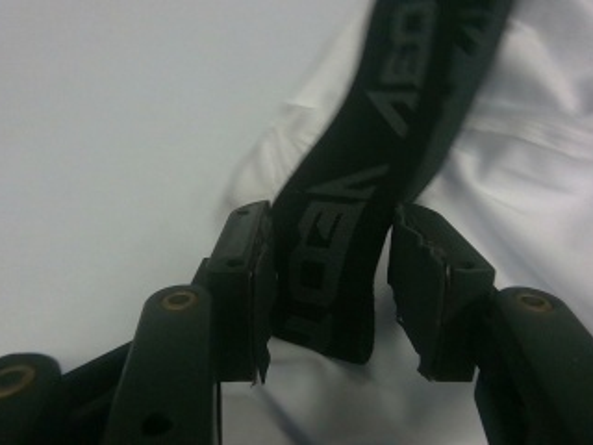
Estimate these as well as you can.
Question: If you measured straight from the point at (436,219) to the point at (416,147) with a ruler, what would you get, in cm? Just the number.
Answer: 2.6

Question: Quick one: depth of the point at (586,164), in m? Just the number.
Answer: 0.133

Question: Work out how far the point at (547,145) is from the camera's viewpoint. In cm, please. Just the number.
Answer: 13.6

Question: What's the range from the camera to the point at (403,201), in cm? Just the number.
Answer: 10.8

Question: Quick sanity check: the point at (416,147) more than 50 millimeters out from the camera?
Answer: Yes.

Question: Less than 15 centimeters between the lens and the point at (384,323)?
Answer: Yes.

